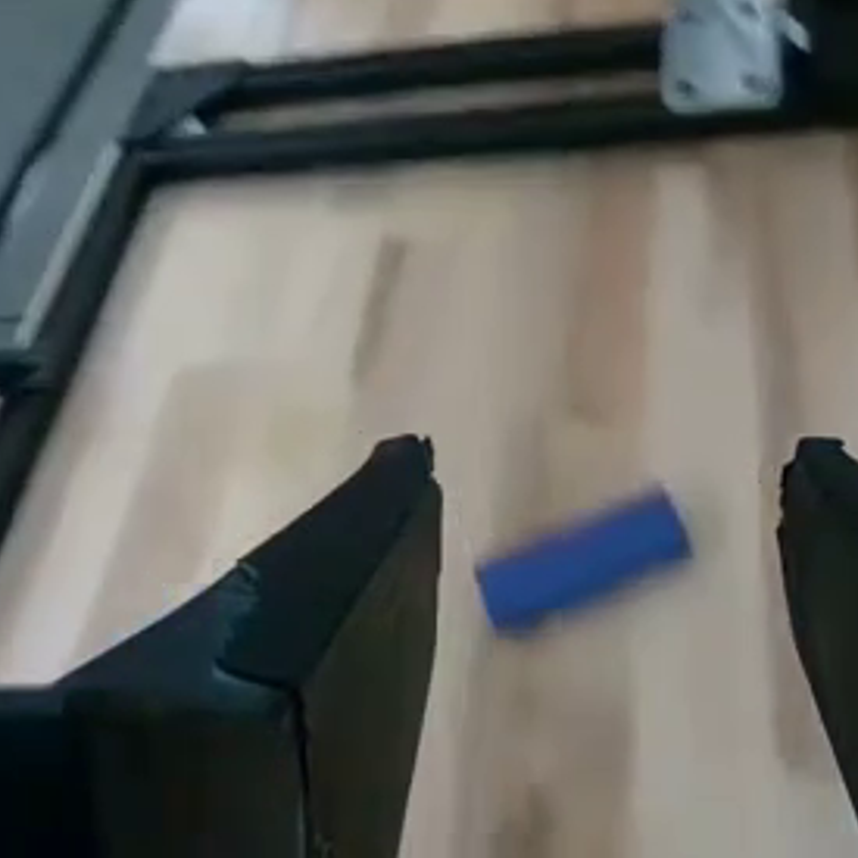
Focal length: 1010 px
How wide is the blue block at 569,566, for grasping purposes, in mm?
26mm

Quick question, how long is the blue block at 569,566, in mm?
75mm

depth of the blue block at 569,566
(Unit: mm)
357mm

